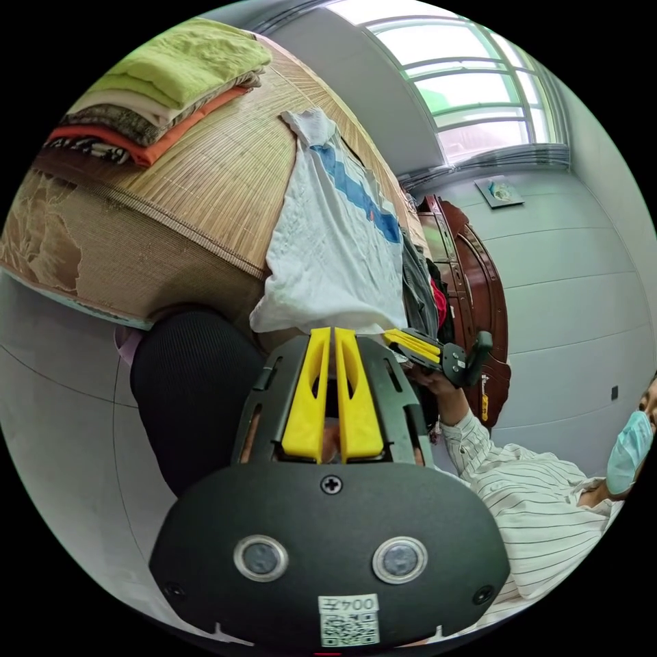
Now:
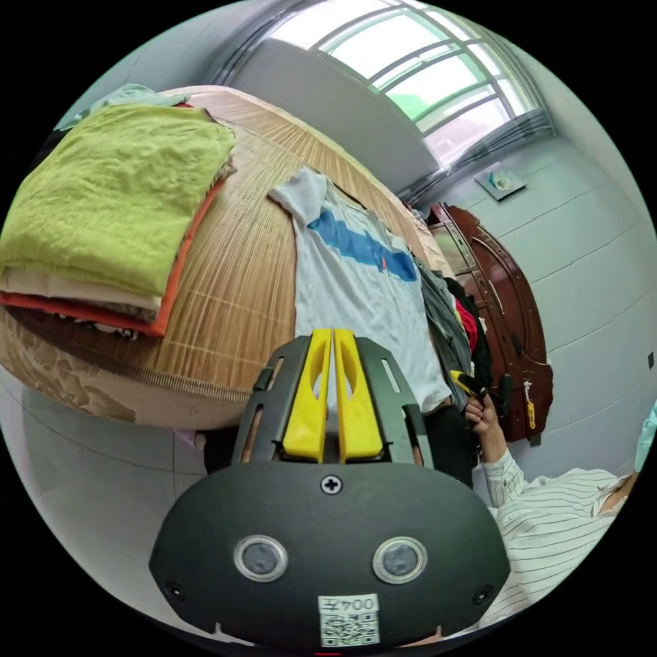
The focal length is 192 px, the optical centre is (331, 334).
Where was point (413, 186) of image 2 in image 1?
[413, 173]
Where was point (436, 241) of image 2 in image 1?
[422, 227]
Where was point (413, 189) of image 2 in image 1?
[412, 176]
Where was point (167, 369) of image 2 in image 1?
[139, 192]
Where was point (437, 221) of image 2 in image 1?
[428, 210]
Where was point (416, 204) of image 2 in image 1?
[411, 190]
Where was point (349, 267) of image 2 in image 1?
[340, 199]
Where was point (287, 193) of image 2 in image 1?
[297, 119]
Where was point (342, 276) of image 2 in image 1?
[332, 199]
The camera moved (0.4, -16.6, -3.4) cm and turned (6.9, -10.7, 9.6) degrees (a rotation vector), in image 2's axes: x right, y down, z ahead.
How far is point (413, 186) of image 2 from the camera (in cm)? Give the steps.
Match in image 1: (413, 173)
Lens distortion: too large to triangulate
Estimated depth ≈ 253.0 cm
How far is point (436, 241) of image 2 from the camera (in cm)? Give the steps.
Match in image 1: (422, 227)
Lens distortion: too large to triangulate
Estimated depth ≈ 222.0 cm
